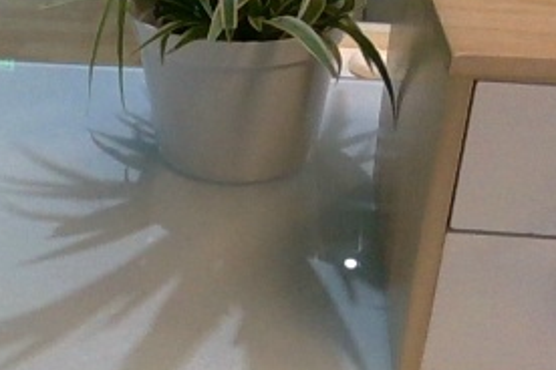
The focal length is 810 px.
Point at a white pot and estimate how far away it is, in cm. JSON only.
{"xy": [230, 105], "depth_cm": 60.4}
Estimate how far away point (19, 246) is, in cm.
58.4
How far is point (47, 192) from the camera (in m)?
0.649
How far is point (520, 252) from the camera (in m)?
0.388
